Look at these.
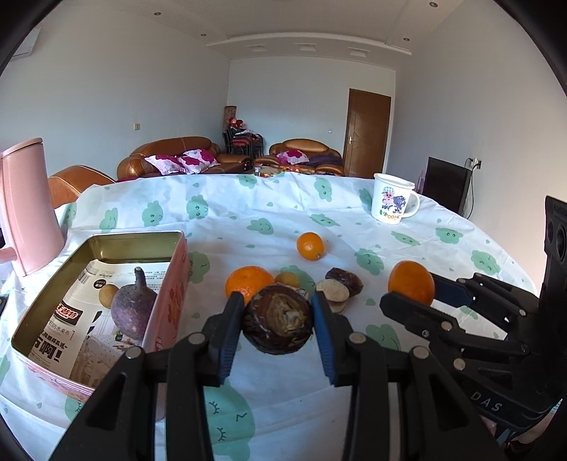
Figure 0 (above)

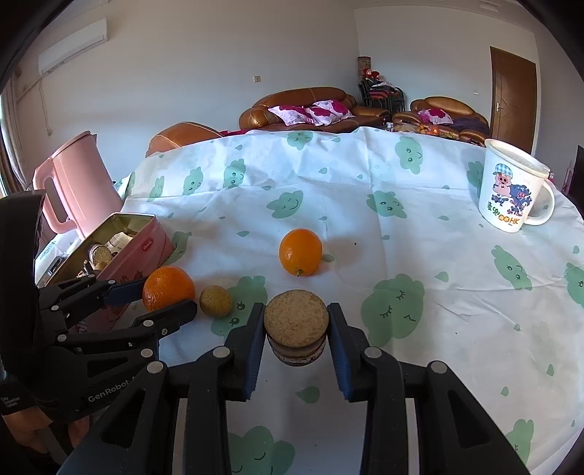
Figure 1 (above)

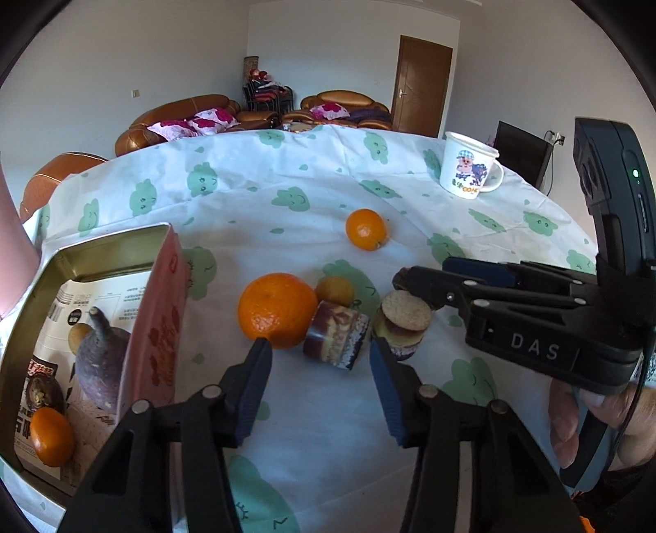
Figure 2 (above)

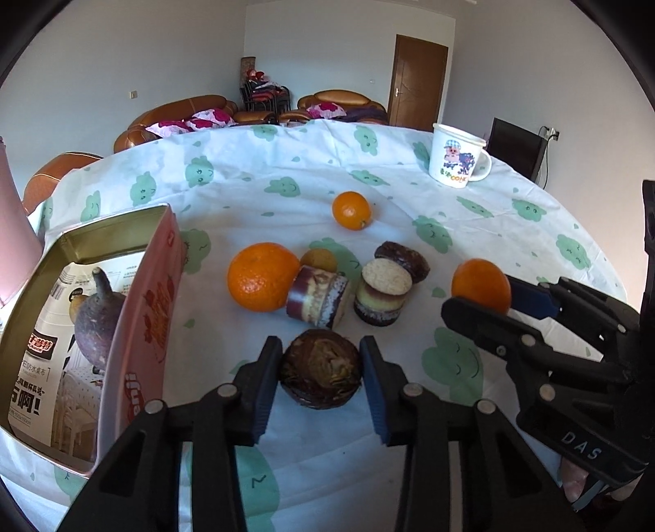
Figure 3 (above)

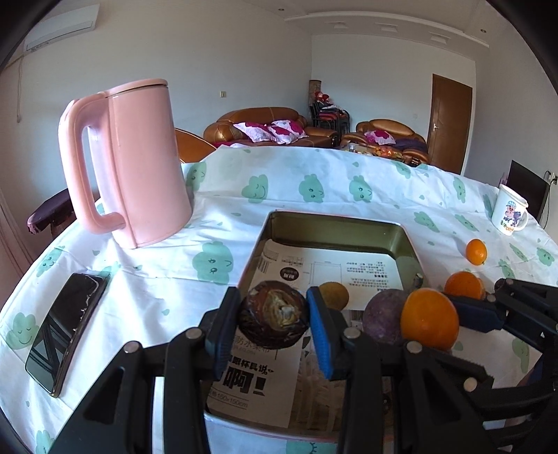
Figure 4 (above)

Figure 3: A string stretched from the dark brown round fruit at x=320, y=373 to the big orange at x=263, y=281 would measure 66 mm.
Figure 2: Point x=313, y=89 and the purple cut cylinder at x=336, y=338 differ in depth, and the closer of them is the purple cut cylinder at x=336, y=338.
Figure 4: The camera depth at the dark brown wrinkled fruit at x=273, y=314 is 98 mm.
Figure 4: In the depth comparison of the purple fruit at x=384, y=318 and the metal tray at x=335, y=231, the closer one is the purple fruit.
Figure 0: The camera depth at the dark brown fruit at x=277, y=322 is 97 mm.
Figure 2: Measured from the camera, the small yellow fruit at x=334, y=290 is 160 mm away.
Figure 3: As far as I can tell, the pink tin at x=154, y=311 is 125 mm from the camera.
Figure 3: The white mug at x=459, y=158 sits 325 mm from the camera.
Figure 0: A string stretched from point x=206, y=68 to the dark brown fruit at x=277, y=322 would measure 4575 mm.
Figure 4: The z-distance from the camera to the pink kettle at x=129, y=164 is 197 mm.
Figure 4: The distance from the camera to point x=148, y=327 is 149 mm.
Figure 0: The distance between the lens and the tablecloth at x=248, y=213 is 418 mm.
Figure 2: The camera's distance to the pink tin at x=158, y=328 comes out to 117 mm.
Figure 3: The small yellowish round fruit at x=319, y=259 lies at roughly 172 mm from the camera.
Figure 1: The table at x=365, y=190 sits 281 mm from the camera.
